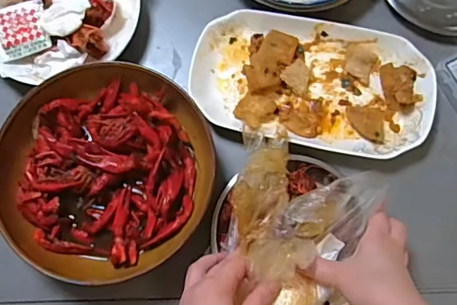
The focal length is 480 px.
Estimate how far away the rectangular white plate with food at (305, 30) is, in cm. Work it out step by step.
Opposite edges: (191, 57), (436, 107)
Physical span: about 29.3 cm
Span in pixels = sqrt((436 - 191)^2 + (107 - 57)^2) = 250 px
Depth = focal length * physical span / span in pixels = 480 * 29.3 / 250 = 56.3 cm
